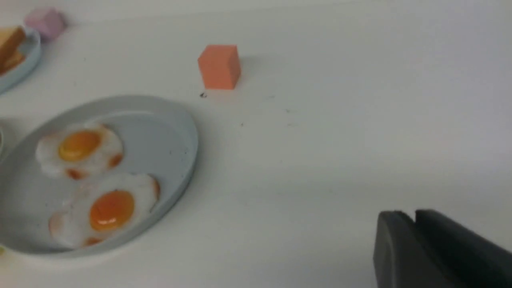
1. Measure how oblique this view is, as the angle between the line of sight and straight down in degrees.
47°
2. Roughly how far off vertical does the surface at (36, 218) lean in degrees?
88°
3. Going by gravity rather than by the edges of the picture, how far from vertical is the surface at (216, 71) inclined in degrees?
1°
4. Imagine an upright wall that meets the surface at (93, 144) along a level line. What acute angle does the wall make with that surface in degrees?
79°
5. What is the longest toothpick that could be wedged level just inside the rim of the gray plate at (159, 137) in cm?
18 centimetres
